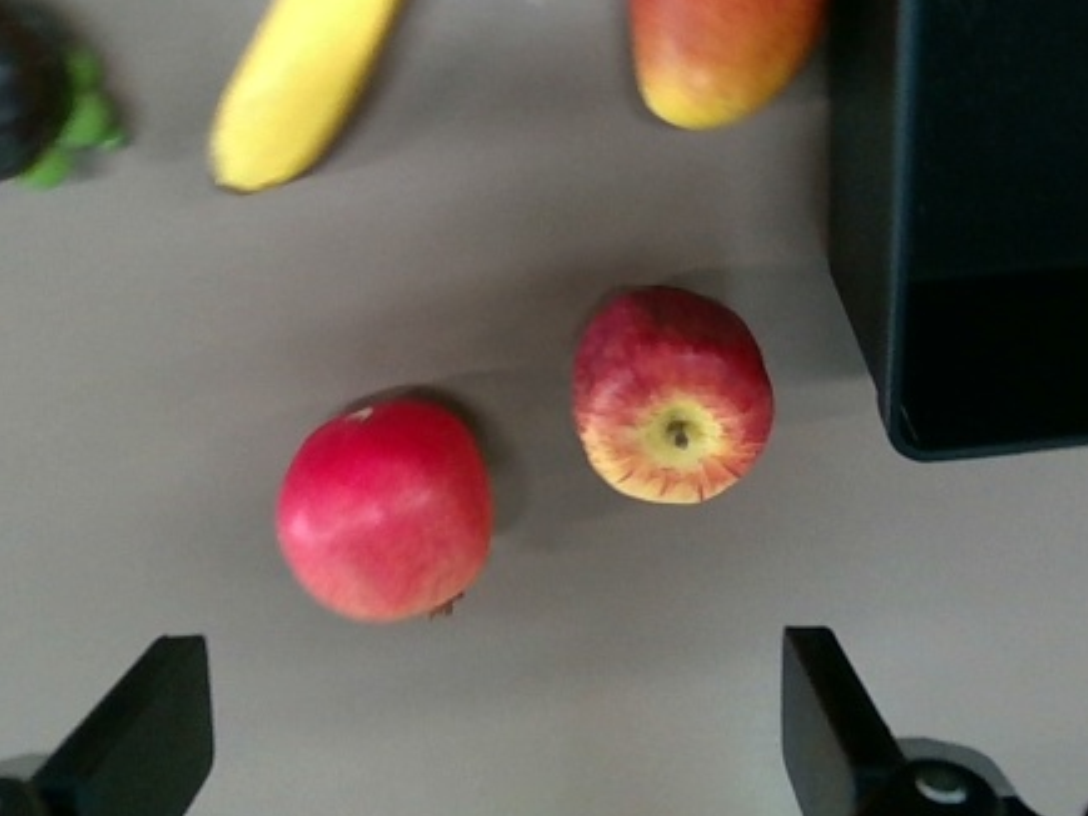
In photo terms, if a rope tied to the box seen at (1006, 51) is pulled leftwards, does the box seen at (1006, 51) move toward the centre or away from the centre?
toward the centre
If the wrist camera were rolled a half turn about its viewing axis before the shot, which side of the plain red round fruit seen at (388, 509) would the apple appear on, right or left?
left
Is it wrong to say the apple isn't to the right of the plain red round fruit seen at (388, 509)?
yes
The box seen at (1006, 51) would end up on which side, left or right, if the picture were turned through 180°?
left
